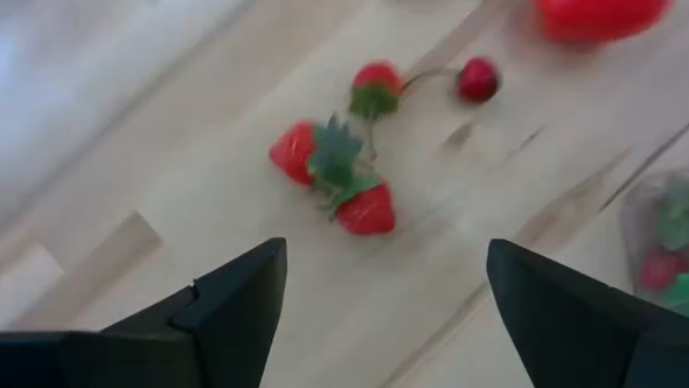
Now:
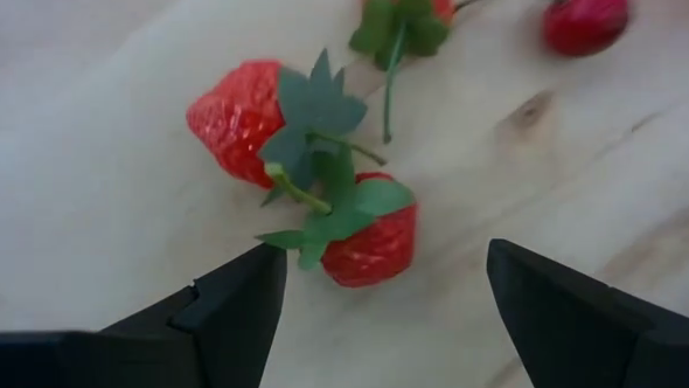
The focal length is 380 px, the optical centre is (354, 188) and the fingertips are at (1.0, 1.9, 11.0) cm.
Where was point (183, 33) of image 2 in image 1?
[264, 111]
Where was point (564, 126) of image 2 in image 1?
[481, 143]
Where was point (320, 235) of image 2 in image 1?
[335, 202]
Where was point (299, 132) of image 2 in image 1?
[325, 153]
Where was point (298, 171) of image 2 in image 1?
[325, 172]
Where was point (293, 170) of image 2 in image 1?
[322, 171]
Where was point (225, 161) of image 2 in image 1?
[288, 172]
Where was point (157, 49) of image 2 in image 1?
[251, 121]
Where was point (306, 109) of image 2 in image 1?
[327, 142]
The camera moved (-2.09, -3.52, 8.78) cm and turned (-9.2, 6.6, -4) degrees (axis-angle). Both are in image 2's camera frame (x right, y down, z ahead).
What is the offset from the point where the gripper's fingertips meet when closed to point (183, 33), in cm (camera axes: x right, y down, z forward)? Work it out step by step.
Match in image 1: (264, 111)
Lens distortion: small
Without the rotation = (264, 111) rotated by (9.2, -6.6, 4) degrees = (219, 32)
Parallax in x = 219 - 183 = 36 px
Pixels from centre = 219 - 354 = -135 px
Depth = (focal length · move right - pixels from centre · move ahead) / parallax = (380 · (-2.09) - (-135) · 8.78) / 36 = (-794.2 - (-1185.3)) / 36 = 391.1 / 36 = 10.9 cm
Right of the camera = (x - centre x) · depth / focal length = (183 - 354) · 10.9 / 380 = -4.9 cm
Down from the camera = (y - centre y) · depth / focal length = (33 - 188) · 10.9 / 380 = -4.4 cm
From the fingertips = (right, down, depth) - fingertips = (-4.9, -4.4, 10.9) - (1.0, 1.9, 11.0) = (-5.9, -6.3, -0.1) cm
Would the fingertips close on that exact spot? no
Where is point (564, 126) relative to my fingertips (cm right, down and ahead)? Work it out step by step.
Match in image 1: (481, 143)
Lens distortion: small
Without the rotation = (481, 143) rotated by (9.2, -6.6, 4) degrees = (442, 89)
Parallax in x = 442 - 564 = -122 px
Pixels from centre = 442 - 354 = 88 px
Depth = (focal length · move right - pixels from centre · move ahead) / parallax = (380 · (-2.09) - 88 · 8.78) / (-122) = (-794.2 - 772.64) / (-122) = -1566.84 / (-122) = 12.8 cm
Right of the camera = (x - centre x) · depth / focal length = (564 - 354) · 12.8 / 380 = 7.1 cm
Down from the camera = (y - centre y) · depth / focal length = (126 - 188) · 12.8 / 380 = -2.1 cm
From the fingertips = (right, down, depth) - fingertips = (7.1, -2.1, 12.8) - (1.0, 1.9, 11.0) = (6.1, -4.0, 1.8) cm
Would the fingertips close on that exact spot? no
